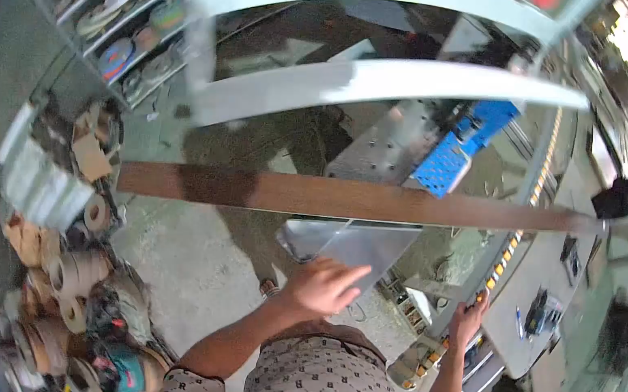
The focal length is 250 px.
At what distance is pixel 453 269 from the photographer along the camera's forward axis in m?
1.388

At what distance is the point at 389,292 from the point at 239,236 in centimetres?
93.9

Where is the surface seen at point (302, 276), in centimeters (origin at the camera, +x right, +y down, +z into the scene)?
(-1.7, 12.0, 36.1)

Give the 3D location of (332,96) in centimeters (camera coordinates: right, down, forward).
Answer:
(1.0, -5.3, 12.6)

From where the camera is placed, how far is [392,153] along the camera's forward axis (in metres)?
0.578

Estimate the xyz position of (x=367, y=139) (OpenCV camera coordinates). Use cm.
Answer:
(12.5, -13.3, 56.5)

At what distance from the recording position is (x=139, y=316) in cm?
109.0

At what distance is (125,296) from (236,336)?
1.293m

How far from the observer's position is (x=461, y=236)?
1462 millimetres

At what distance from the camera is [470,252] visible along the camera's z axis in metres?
1.431

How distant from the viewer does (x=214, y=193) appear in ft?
1.605

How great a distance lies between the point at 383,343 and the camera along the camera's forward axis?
1.307 meters

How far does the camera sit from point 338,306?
1.189ft

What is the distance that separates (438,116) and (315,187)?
406mm

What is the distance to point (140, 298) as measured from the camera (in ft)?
3.767
